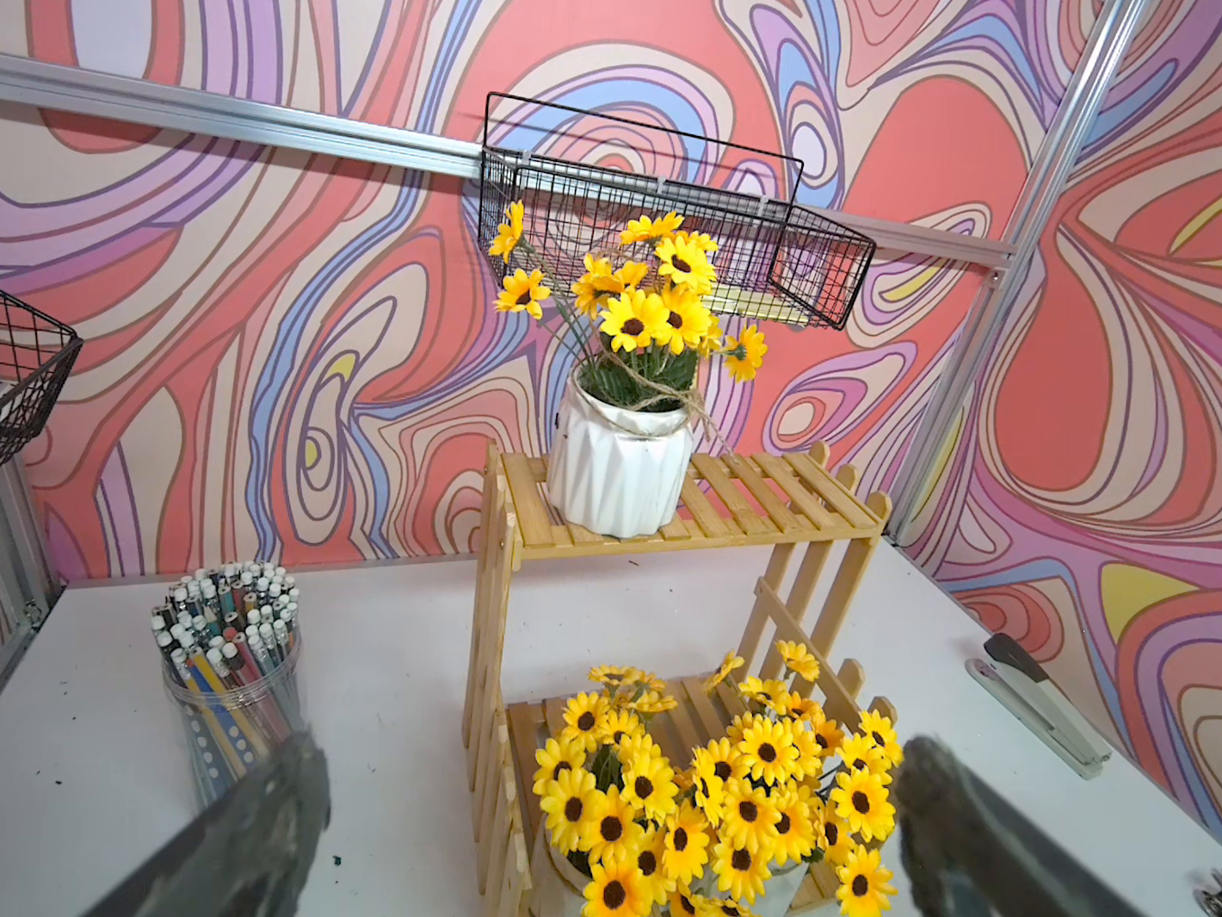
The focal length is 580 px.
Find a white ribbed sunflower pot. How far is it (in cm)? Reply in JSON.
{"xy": [617, 468], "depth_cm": 34.3}
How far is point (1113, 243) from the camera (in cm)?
73.5
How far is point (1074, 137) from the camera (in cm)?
77.4
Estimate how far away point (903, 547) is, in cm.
105.9
